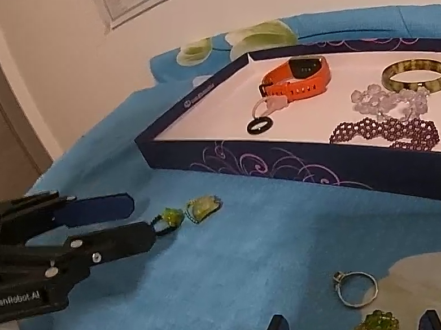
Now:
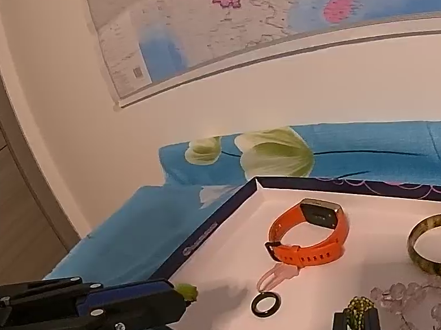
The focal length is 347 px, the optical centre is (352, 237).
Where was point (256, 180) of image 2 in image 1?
[247, 55]
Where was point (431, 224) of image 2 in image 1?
[401, 68]
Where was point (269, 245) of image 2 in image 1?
[261, 87]
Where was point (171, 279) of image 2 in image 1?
[172, 126]
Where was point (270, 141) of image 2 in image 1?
[258, 32]
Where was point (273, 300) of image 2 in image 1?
[265, 123]
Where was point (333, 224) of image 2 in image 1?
[318, 69]
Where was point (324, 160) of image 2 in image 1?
[307, 43]
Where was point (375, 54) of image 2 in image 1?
out of view
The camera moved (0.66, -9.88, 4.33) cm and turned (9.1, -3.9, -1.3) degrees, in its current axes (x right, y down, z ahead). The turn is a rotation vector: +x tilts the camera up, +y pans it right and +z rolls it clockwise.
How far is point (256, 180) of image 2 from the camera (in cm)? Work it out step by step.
In image 1: (247, 55)
Lens distortion: too large to triangulate
Estimated depth ≈ 35.3 cm
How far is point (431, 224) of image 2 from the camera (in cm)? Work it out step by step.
In image 1: (401, 68)
Lens distortion: too large to triangulate
Estimated depth ≈ 27.0 cm
